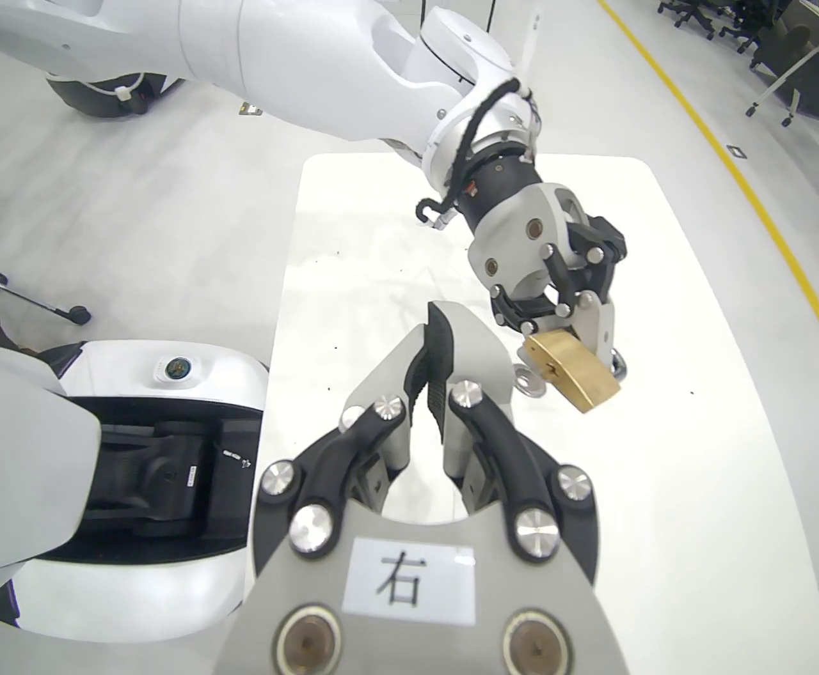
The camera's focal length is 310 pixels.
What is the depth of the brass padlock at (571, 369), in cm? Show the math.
Real size ≈ 4.7 cm
Endpoints: (533, 333), (605, 400)
Apparent size = √((605 − 533)² + (400 − 333)²) = 98 px
Depth = focal length × real size / apparent size = 310 × 4.7 / 98 = 14.9 cm
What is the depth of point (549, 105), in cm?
200.0
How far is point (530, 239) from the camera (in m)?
0.177
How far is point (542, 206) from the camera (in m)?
0.167
